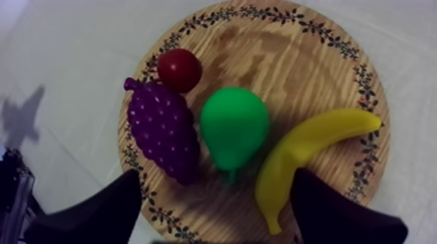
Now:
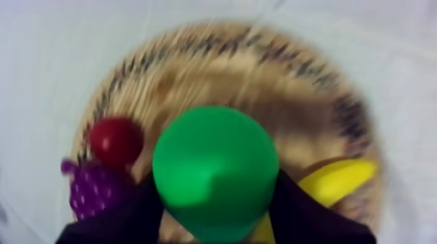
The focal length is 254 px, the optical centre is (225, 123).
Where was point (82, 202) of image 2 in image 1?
[142, 109]
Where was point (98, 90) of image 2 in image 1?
[167, 34]
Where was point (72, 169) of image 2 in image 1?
[134, 86]
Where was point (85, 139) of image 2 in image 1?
[147, 70]
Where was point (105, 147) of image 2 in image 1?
[173, 70]
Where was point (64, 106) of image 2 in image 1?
[129, 45]
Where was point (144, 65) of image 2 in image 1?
[211, 20]
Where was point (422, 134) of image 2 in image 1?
[424, 110]
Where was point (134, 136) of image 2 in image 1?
[196, 68]
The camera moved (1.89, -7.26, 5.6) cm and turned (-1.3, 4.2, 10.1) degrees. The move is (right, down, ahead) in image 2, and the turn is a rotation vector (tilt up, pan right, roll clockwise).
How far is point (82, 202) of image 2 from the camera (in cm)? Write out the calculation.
Match in image 1: (142, 109)
Lens distortion: too large to triangulate
Estimated depth: about 19.5 cm
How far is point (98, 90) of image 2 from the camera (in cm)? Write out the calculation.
Match in image 1: (167, 34)
Lens distortion: too large to triangulate
Estimated depth: about 25.3 cm
